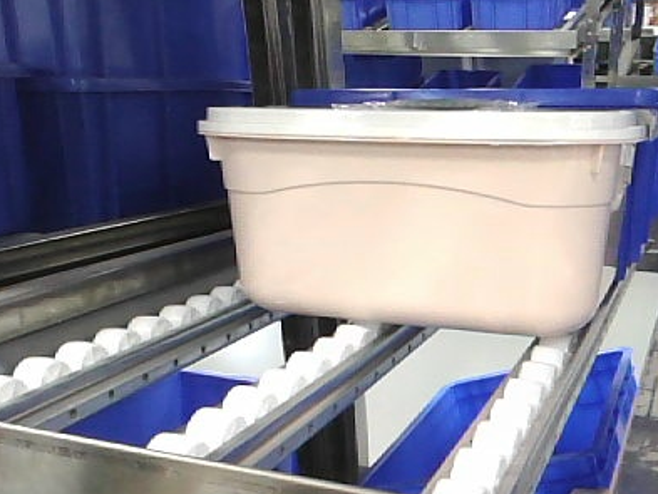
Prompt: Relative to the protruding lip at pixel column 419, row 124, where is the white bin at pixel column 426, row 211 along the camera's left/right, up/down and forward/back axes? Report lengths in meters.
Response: 0.004 meters to the right, 0.050 meters down, 0.030 meters forward

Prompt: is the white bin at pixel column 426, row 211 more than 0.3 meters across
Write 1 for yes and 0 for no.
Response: 0

